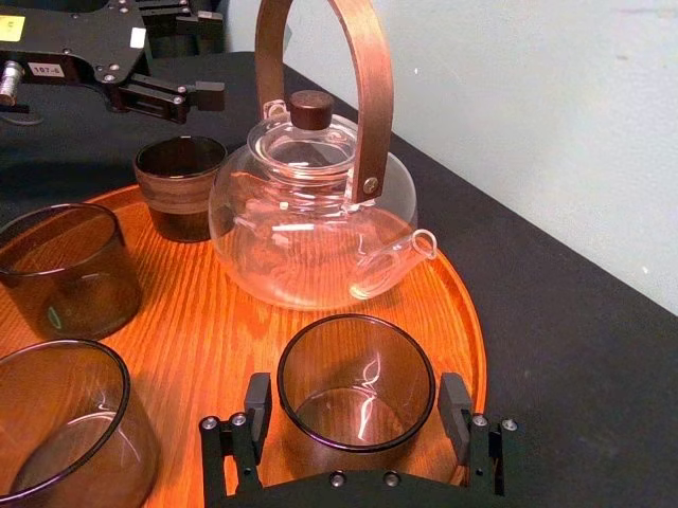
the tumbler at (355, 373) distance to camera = 0.211 meters
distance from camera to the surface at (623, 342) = 0.272 meters
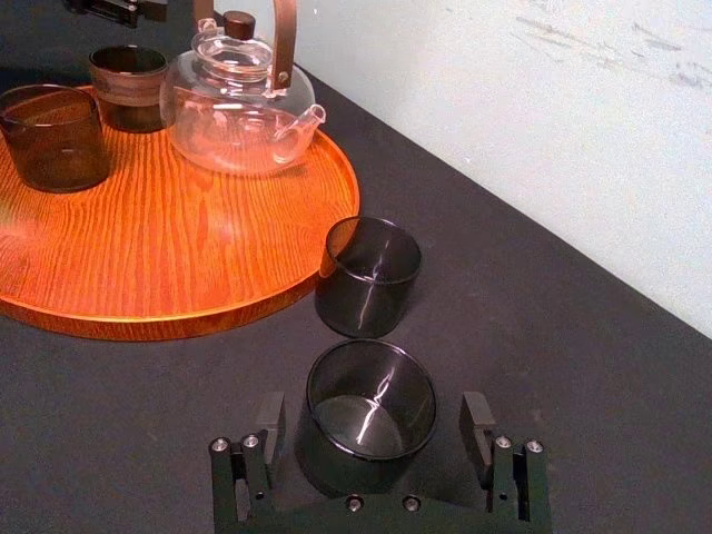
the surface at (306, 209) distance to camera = 0.388 meters
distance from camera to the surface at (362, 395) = 0.266 meters
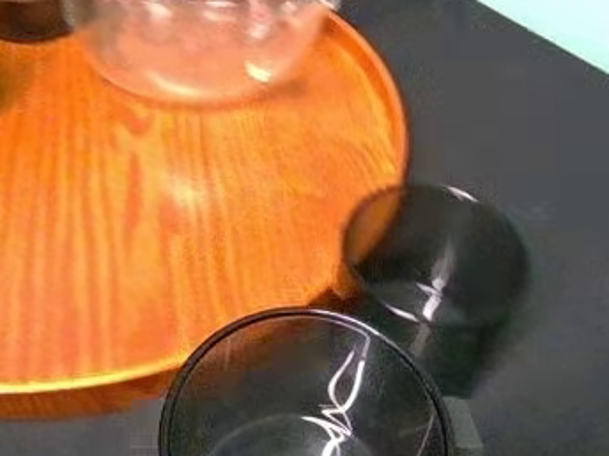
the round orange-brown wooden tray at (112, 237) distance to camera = 0.306 meters
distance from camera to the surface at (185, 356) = 0.249 meters
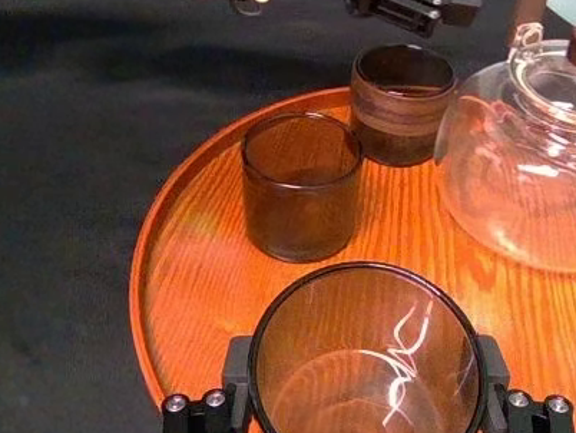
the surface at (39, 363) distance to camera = 0.283 meters
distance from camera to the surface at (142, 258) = 0.311 meters
